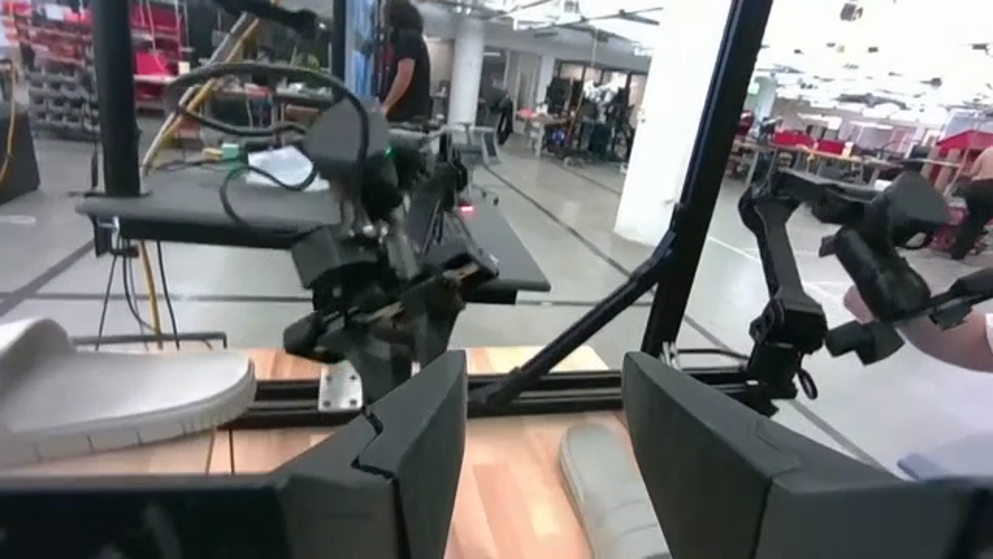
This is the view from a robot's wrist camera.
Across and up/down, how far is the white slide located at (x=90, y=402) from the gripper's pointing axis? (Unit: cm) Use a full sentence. To line the gripper up with the white slide located at (x=90, y=402) in its own frame, it should move 28.4 centimetres to the left and 13.2 centimetres down.
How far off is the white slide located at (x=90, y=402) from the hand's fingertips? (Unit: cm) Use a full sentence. The white slide located at (x=90, y=402) sits 36.5 centimetres from the gripper's fingertips.
